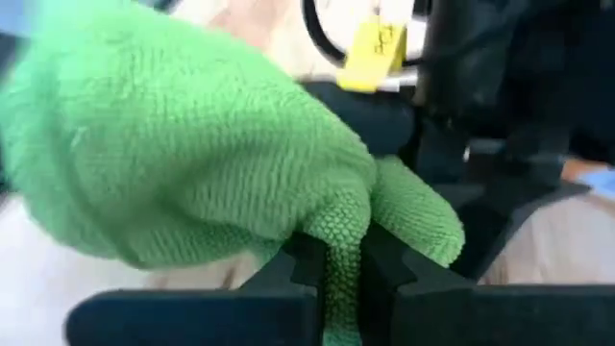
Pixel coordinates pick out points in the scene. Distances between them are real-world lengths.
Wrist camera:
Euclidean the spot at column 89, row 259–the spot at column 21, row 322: 3 centimeters
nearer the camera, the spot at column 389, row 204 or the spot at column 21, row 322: The spot at column 389, row 204
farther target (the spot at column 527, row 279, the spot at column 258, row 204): The spot at column 527, row 279
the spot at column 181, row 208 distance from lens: 9 centimeters
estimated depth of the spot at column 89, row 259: 15 centimeters
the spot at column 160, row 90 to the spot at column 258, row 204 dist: 4 centimeters
